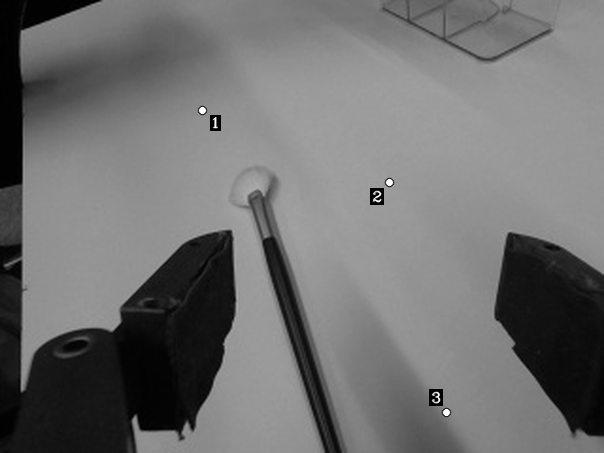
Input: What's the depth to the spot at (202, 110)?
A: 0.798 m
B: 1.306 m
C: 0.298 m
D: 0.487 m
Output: C
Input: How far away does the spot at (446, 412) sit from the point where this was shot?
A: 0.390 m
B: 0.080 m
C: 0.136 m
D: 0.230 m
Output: C
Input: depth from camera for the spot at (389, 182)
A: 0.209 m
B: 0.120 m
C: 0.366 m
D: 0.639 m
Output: A
